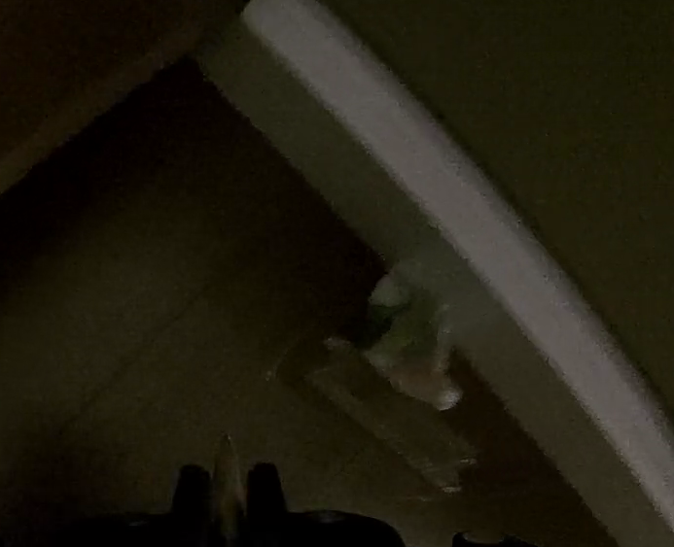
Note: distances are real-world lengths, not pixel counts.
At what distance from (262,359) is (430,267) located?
0.127 meters

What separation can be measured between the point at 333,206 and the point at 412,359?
13.2cm

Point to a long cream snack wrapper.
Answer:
(226,537)

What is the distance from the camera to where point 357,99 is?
17.12 inches

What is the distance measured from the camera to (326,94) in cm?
42.6

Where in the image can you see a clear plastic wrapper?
[389, 411]

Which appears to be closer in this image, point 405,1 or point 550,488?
point 405,1

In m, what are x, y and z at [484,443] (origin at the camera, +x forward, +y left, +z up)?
(0.527, -0.113, -0.126)

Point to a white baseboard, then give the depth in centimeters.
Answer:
(477, 265), 45.2 centimeters

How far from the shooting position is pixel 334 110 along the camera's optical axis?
427 mm

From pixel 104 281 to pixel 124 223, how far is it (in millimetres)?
41

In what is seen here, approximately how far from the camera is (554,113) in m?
0.393

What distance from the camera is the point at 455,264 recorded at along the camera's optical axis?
0.461 metres

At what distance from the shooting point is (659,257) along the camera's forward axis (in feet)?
1.362

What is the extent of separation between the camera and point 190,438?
444mm

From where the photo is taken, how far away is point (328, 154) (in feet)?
1.531

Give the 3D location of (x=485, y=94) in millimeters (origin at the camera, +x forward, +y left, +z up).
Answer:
(415, -89, 105)

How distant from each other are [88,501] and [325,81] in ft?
0.961

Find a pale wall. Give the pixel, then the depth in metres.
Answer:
[671,3], 0.299 metres
